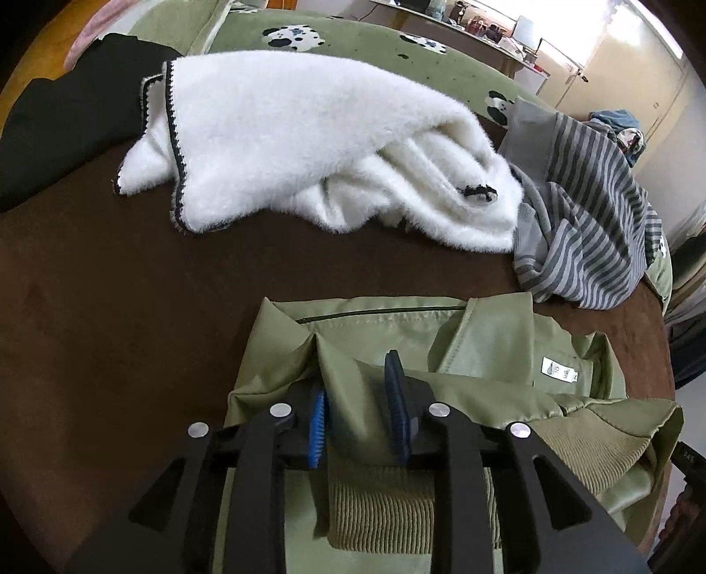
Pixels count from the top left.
If I'm looking through this camera, how far away is the brown bed near (132,331) (inches)? Answer: 5.7 inches
If I'm looking through this camera, how far away is the green jacket near (485,349) (inches)? Answer: 7.0 inches
If I'm looking through this camera, how far away is the white fleece near (309,145) (inches)? Answer: 7.6 inches
If I'm looking through this camera, how far away is the point at (348,299) (inches)? Answer: 7.4 inches
If I'm looking through this camera, how far away is the point at (411,274) (inches)? Answer: 8.9 inches
If I'm looking through this camera, how far away is the point at (442,269) (inches)? Answer: 9.4 inches
what is distance between the brown bed near (132,331) and the green jacket near (485,349)
Give it in inches. Answer: 10.1 inches
